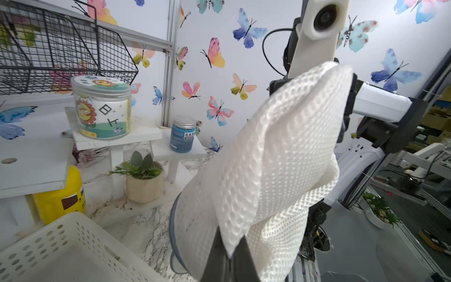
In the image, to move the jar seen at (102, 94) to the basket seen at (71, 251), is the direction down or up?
down

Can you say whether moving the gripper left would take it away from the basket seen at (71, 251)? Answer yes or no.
No.

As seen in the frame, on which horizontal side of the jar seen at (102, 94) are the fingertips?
right

